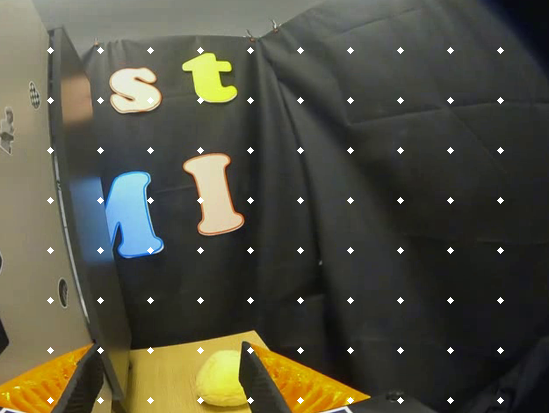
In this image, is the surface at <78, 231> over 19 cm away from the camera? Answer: yes
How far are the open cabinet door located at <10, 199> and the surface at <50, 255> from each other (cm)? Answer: I'd say 11.9 cm.
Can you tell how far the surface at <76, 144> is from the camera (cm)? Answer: About 39.5 cm.
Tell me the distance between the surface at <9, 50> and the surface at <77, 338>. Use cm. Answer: Around 44.4 cm.
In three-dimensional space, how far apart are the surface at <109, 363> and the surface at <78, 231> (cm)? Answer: Roughly 28.7 cm.
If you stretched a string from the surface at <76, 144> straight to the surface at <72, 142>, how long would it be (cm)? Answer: approx 2.9 cm
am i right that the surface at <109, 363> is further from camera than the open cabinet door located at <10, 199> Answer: yes
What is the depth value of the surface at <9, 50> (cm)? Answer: The surface at <9, 50> sits about 15.7 cm away.
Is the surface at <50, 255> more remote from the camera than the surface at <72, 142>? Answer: no
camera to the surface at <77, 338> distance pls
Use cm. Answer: 27.8 cm.
